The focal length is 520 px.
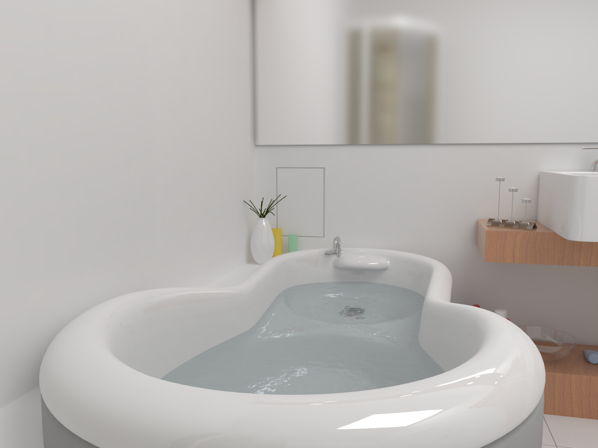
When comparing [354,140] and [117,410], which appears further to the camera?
[354,140]

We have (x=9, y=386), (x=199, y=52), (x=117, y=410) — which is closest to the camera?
(x=117, y=410)

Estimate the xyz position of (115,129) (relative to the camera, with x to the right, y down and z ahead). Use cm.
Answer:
(-49, -25, 139)

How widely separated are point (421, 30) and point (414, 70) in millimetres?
174

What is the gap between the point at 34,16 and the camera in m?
1.09

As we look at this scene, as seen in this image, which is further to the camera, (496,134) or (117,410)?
(496,134)

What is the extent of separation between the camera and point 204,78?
1.92 metres

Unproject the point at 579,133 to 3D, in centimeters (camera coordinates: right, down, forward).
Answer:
(117, -38, 216)

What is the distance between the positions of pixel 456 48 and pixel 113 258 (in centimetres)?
168

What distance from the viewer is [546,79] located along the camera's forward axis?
7.09 feet

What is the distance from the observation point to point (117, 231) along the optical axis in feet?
4.61

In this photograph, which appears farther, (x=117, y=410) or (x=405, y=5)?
(x=405, y=5)

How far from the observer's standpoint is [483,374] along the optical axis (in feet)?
2.63

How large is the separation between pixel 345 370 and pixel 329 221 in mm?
1195

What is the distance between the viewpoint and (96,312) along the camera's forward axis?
44.0 inches

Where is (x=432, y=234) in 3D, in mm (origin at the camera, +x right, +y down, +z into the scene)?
(608, 47, 2361)

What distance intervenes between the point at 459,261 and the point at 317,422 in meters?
1.82

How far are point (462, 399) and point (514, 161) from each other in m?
1.74

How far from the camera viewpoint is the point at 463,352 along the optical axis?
3.96ft

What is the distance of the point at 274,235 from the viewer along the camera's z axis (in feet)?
8.21

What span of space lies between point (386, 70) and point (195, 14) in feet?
2.94

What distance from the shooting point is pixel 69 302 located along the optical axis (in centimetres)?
123

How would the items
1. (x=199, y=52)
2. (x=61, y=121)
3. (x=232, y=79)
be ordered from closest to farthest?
(x=61, y=121) → (x=199, y=52) → (x=232, y=79)
